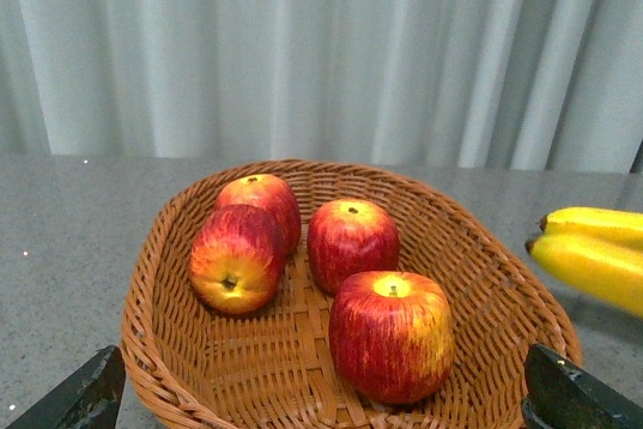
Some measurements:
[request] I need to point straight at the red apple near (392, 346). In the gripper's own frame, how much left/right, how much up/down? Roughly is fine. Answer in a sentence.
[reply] The sideways and vertical offset from the gripper's axis to the red apple near (392, 346) is 2 inches right and 4 inches down.
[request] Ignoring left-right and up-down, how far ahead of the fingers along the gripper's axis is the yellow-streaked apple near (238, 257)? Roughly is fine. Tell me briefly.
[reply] 7 inches ahead.
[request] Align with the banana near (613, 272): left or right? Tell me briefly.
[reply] Right, no doubt.
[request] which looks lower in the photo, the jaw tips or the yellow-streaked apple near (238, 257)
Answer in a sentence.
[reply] The jaw tips are lower in the photo.
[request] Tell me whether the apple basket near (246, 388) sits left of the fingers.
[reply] yes
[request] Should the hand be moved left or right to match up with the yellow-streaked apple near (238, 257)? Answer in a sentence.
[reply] It's left for the yellow-streaked apple near (238, 257).
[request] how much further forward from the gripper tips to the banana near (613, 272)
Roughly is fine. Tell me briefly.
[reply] Looks like 8 inches.
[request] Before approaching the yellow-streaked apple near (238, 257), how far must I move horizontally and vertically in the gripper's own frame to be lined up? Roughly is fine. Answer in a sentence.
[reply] Aligning the claw with the yellow-streaked apple near (238, 257) in the tool frame takes 1 inch left and 3 inches down.
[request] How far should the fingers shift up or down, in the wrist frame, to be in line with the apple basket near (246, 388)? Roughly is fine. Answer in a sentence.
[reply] Move 5 inches down.
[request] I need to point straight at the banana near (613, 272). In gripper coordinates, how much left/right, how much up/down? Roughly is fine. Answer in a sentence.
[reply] The in-plane displacement from the gripper axis to the banana near (613, 272) amounts to 9 inches right and 4 inches down.
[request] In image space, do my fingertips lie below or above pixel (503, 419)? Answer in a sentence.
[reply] In the picture, the fingertips are above pixel (503, 419).
